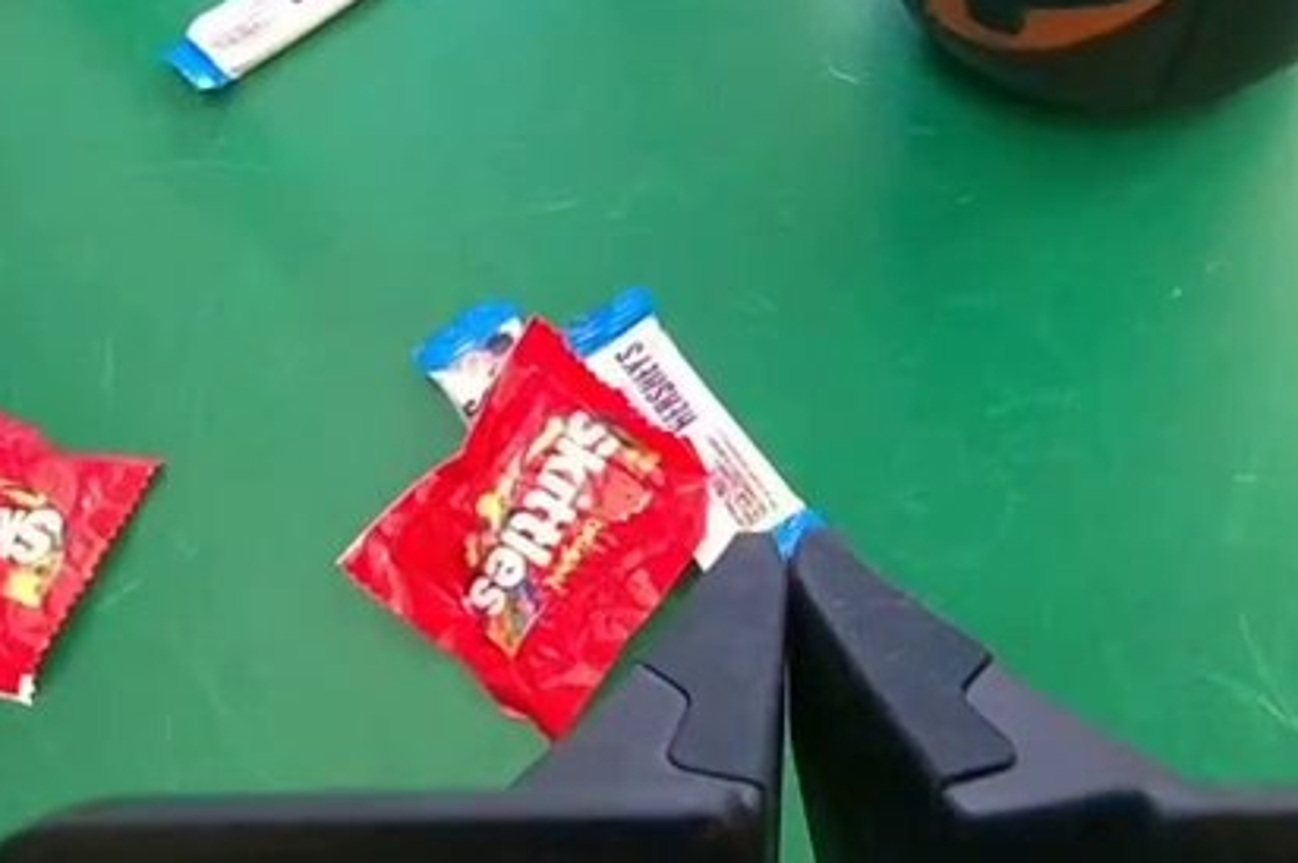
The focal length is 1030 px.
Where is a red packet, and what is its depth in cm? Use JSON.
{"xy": [527, 555], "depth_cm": 24.9}
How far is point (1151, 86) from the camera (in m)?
0.291
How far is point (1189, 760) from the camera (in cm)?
22.9
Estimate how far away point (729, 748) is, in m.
0.063
